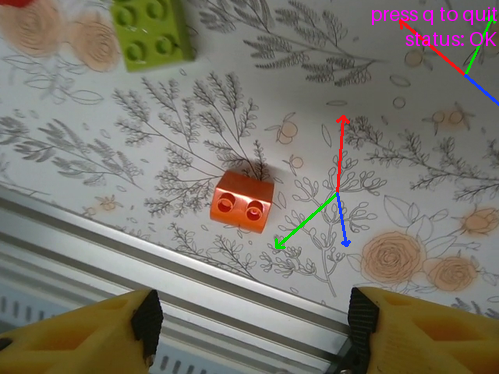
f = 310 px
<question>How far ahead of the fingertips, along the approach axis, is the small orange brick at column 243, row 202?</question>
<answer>The small orange brick at column 243, row 202: 7.4 cm.</answer>
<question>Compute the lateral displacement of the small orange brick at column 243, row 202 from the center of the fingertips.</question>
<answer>It's 0.5 cm left.</answer>
